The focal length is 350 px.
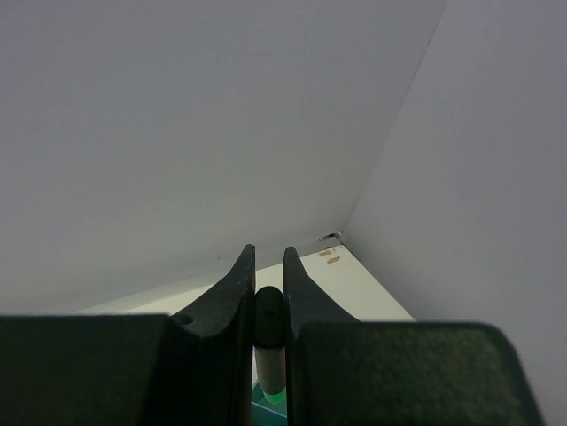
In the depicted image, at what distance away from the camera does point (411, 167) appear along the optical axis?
1.792 feet

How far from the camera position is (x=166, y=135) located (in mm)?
347

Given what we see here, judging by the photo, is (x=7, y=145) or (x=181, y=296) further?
(x=181, y=296)

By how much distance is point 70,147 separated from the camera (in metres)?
0.302

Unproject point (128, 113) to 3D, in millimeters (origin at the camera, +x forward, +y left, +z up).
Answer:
(313, 146, 93)

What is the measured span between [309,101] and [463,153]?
0.754 feet

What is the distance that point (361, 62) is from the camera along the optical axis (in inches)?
17.23

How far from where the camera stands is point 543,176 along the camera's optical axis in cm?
40.6

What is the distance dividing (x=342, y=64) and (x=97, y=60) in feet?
0.892

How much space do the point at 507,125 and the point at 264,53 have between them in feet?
1.026

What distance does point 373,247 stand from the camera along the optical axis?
0.635 m

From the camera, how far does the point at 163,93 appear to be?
0.320m

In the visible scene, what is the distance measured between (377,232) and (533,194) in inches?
9.93

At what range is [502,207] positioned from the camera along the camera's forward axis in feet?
1.468

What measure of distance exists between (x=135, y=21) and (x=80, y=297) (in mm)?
314

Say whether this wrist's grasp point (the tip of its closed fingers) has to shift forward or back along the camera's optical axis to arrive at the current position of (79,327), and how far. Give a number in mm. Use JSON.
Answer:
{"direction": "back", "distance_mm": 114}

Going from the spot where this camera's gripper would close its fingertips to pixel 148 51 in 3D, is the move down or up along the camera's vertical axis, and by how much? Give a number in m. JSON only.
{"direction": "up", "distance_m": 0.164}

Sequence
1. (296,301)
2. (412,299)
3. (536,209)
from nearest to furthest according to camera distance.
(296,301) < (536,209) < (412,299)

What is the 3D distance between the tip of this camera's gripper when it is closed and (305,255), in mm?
457

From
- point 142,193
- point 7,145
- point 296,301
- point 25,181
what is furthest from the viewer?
point 142,193

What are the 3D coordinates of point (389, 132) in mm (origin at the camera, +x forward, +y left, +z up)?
(568, -165, 136)

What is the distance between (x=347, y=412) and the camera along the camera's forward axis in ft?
0.096

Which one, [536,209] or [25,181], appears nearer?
[25,181]

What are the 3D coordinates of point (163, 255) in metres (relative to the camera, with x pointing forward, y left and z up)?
(0.448, 0.163, -0.051)

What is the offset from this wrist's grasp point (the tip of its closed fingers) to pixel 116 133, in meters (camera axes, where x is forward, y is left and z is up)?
(0.169, 0.152, 0.100)

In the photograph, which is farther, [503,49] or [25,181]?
[503,49]

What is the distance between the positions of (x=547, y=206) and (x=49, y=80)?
52.3 centimetres
